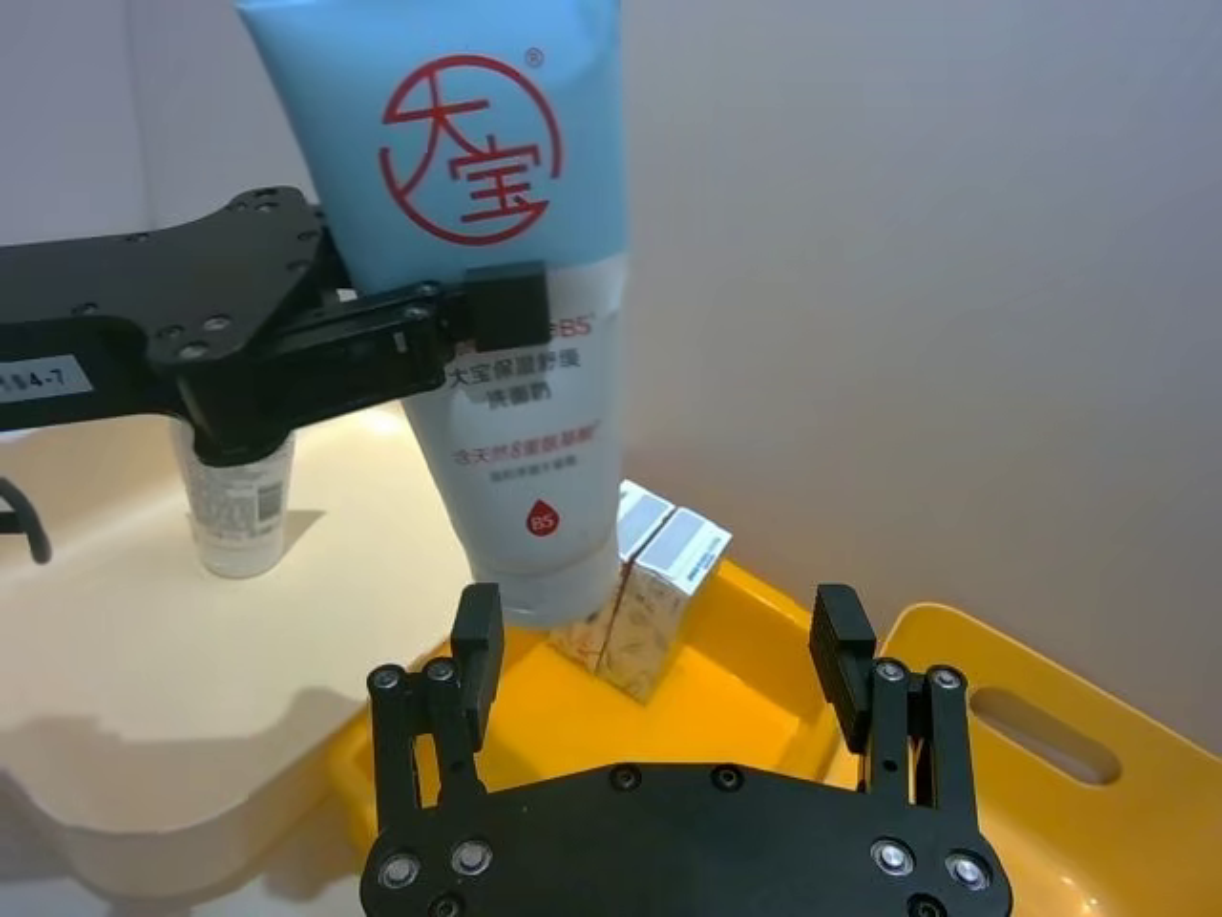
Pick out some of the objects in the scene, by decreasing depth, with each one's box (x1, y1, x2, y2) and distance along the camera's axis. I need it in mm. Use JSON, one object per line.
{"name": "small white box", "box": [550, 480, 674, 672], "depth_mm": 429}
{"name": "white plastic bottle", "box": [170, 420, 294, 579], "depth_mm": 419}
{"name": "yellow plastic basket", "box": [330, 562, 1222, 917], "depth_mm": 409}
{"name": "small white box", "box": [598, 508, 731, 703], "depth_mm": 391}

